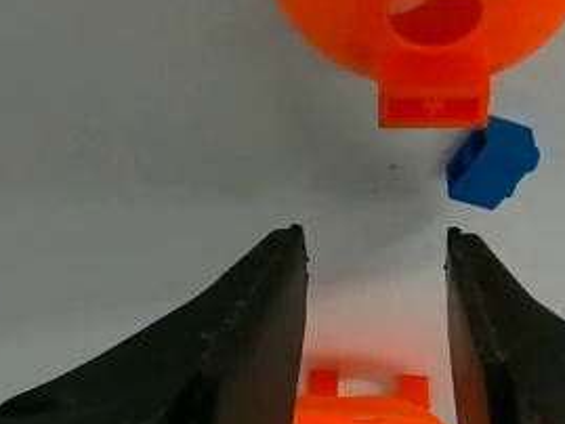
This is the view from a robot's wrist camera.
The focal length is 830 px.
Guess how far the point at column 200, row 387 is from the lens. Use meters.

0.087 m

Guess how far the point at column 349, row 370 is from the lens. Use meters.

0.219 m

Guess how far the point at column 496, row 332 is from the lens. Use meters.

0.094 m

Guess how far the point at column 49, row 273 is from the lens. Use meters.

0.191 m

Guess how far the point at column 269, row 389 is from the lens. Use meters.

0.125 m

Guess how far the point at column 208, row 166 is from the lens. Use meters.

0.158 m

